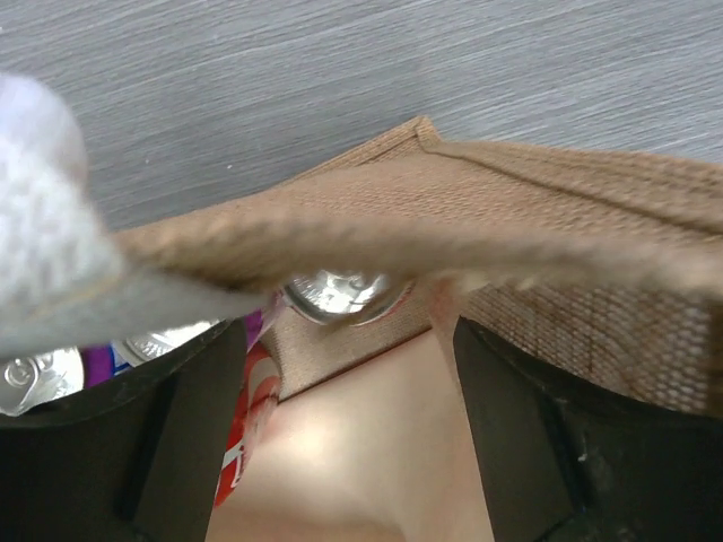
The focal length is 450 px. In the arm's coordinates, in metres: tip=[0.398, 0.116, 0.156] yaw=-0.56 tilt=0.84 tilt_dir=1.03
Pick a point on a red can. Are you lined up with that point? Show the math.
Red can: pixel (257, 401)
Spot straight below the gripper: (356, 297)
Error right in the picture: about -0.053 m
Error up in the picture: about -0.052 m
Picture right, in the arm's axes = (cos(yaw), sin(yaw)) = (cos(-0.56), sin(-0.56)) = (0.847, -0.531)
Picture up, in the arm's axes = (-sin(yaw), cos(yaw)) = (0.531, 0.847)
Move = error right * picture right + error up * picture up = -0.053 * (0.847, -0.531) + (-0.052) * (0.531, 0.847) = (-0.073, -0.016) m
Target = tip + move = (0.398, 0.116) + (-0.073, -0.016) = (0.325, 0.100) m
Distance to move = sqrt((-0.073)^2 + (-0.016)^2) = 0.075 m
Lined up (within 0.02 m)? 0.075 >= 0.02, so no
